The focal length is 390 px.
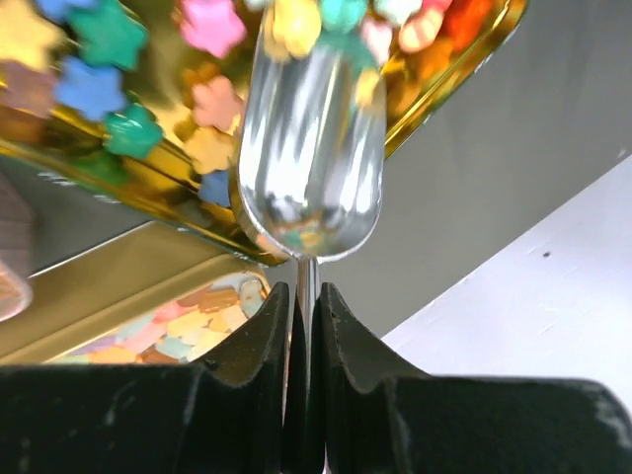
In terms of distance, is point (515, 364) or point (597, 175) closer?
point (515, 364)

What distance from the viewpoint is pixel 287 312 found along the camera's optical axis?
0.368 feet

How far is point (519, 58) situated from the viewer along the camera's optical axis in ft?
0.81

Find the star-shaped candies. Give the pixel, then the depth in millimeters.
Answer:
[104, 59], 139 millimeters

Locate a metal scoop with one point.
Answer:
[308, 148]

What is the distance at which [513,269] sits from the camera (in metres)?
0.46

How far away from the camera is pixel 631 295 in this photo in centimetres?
40.3

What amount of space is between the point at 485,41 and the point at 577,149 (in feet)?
0.70

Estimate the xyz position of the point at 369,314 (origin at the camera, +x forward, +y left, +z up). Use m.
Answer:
(0.403, -0.056, -0.077)

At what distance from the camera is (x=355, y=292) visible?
357 mm

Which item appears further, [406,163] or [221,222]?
[406,163]

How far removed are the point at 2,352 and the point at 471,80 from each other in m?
0.29

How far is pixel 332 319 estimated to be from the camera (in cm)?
10.4

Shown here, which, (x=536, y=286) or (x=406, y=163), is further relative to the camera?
(x=536, y=286)

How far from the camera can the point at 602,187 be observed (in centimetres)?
46.8

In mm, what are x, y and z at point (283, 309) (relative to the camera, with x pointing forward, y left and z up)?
(113, 9, -20)

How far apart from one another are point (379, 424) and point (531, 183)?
39.9cm

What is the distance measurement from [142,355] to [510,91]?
1.034 ft

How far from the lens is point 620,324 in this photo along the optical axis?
395 mm
